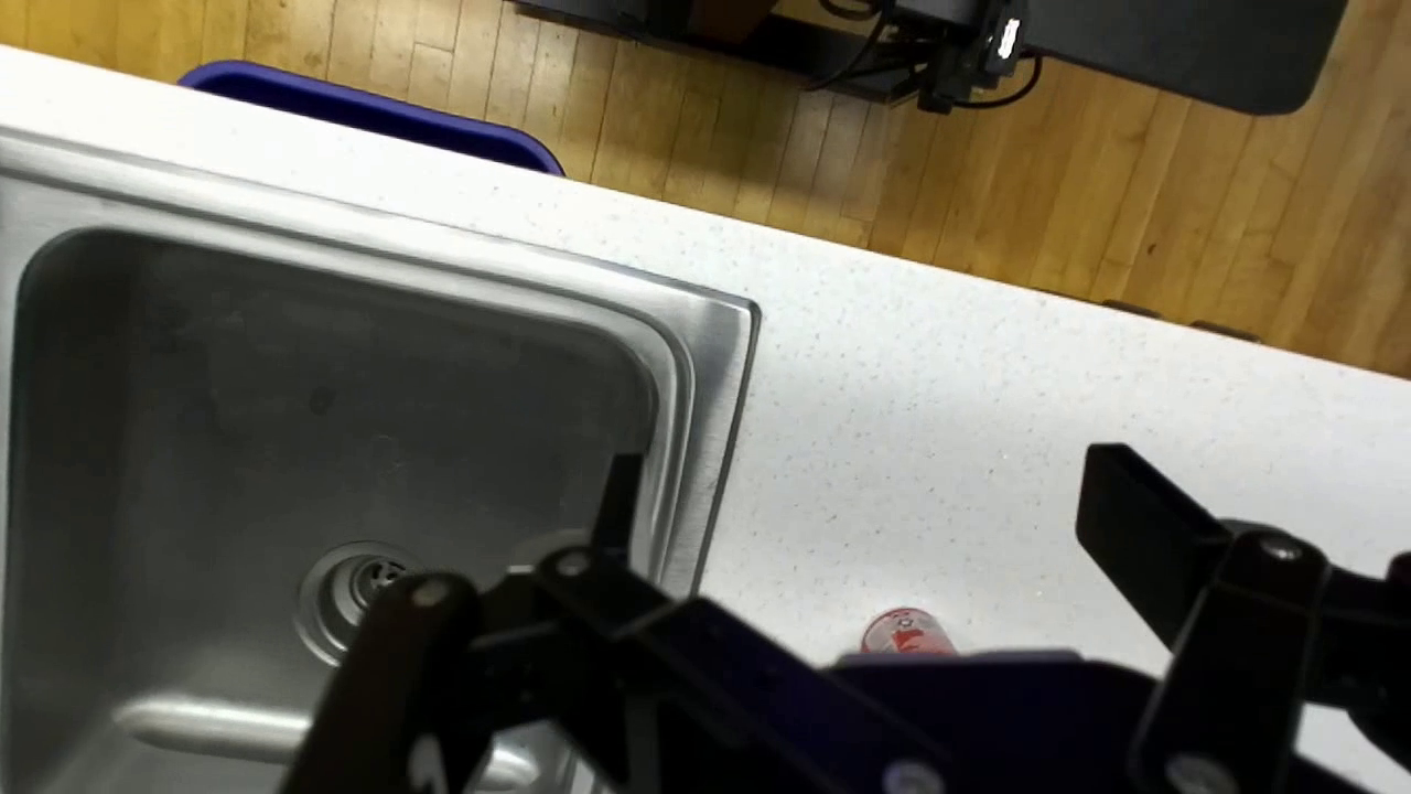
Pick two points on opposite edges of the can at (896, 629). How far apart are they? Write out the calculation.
Physical size: about 4.9 cm
Edges: (867, 629), (944, 631)
Size in the image = sqrt((944 - 867)^2 + (631 - 629)^2) = 77 px
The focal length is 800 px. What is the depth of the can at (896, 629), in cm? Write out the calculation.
Depth = focal length * physical size / size in the image = 800 * 4.9 / 77 = 50.9 cm
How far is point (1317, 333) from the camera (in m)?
1.479
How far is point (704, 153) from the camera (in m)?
1.293
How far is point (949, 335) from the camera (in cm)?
48.9
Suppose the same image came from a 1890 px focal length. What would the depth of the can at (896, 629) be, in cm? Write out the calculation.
Depth = focal length * physical size / size in the image = 1890 * 4.9 / 77 = 120.3 cm
